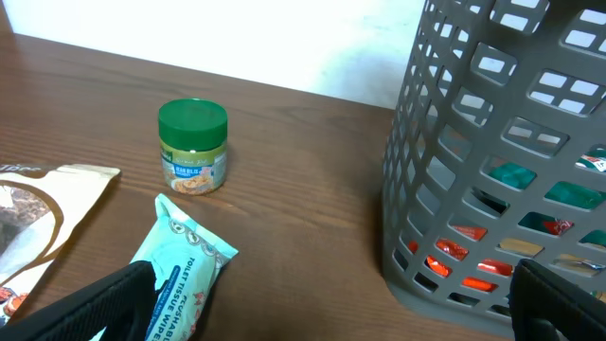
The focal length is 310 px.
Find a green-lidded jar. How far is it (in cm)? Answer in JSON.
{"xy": [192, 117], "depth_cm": 29.7}
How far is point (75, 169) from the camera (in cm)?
29.2
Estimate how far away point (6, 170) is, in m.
0.26
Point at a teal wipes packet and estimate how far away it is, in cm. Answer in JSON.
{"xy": [187, 254], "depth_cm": 22.4}
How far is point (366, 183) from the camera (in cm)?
41.1
